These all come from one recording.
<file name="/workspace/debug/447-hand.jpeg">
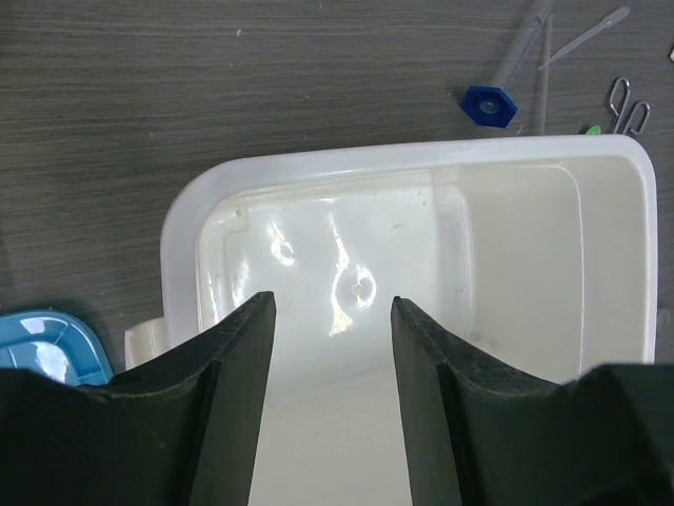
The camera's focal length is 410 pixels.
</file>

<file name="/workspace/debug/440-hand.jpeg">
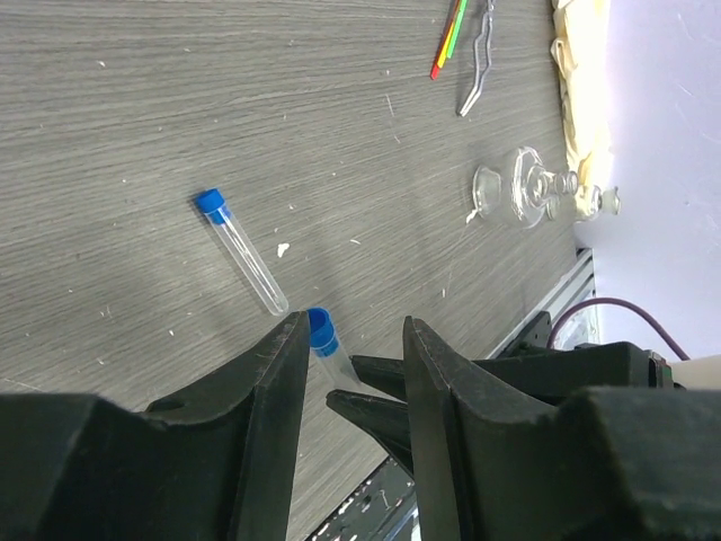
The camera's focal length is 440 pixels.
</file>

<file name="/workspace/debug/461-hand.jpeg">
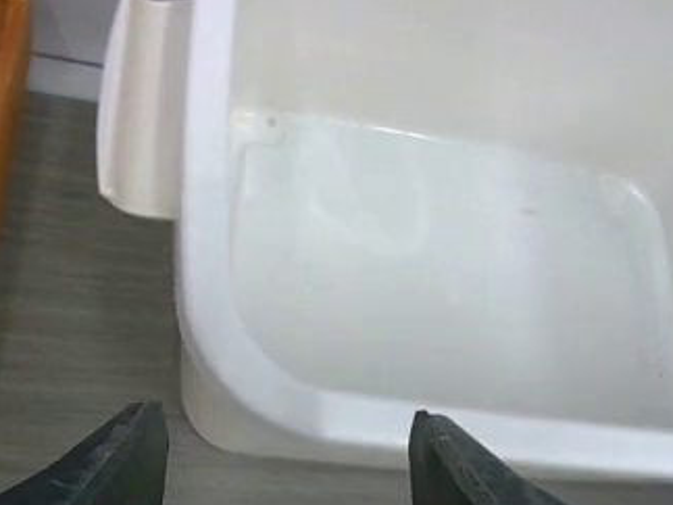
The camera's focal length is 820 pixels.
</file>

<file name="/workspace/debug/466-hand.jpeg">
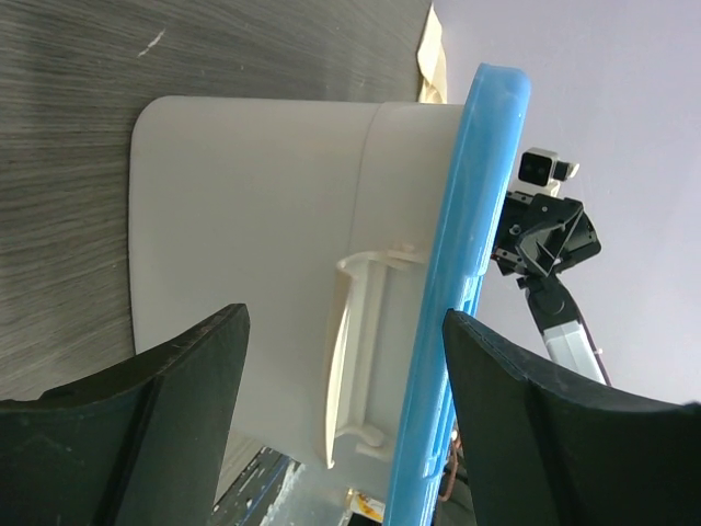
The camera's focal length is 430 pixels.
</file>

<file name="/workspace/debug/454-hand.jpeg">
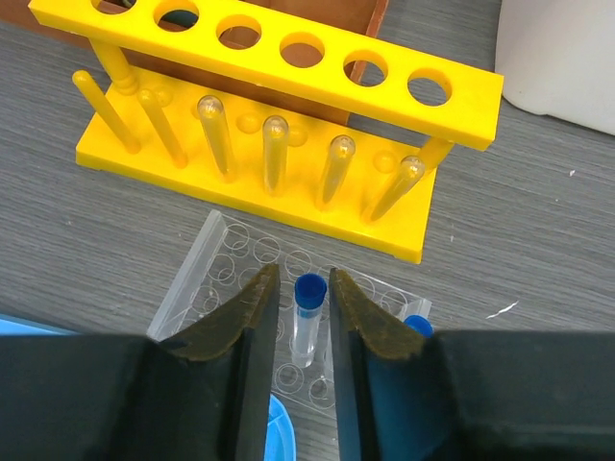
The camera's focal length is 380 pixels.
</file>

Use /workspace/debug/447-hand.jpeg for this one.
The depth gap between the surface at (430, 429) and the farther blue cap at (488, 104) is 32 cm.
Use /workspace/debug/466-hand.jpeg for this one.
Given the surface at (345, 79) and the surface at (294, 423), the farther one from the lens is the surface at (345, 79).
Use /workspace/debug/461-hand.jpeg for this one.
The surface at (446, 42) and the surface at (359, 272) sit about 12 cm from each other.
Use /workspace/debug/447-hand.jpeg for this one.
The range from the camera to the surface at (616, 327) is 32 cm.
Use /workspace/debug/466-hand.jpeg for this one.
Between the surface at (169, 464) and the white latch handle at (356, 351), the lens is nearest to the surface at (169, 464).
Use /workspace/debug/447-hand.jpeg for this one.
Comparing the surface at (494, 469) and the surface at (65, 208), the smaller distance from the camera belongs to the surface at (494, 469).
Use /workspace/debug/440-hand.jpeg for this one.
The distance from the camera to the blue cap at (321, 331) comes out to 17 cm.
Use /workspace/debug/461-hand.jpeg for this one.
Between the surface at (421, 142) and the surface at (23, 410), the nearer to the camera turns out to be the surface at (23, 410).
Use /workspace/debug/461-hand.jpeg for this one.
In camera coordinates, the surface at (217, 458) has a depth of 37 cm.
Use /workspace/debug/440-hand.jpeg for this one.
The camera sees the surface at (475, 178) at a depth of 44 cm.
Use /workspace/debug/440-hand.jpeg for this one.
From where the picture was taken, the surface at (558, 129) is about 60 cm away.
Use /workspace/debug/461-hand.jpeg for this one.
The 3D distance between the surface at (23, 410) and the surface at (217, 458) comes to 9 cm.
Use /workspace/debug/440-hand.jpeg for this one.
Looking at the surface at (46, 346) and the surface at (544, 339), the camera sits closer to the surface at (46, 346).
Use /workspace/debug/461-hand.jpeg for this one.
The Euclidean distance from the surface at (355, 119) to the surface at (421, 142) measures 4 cm.
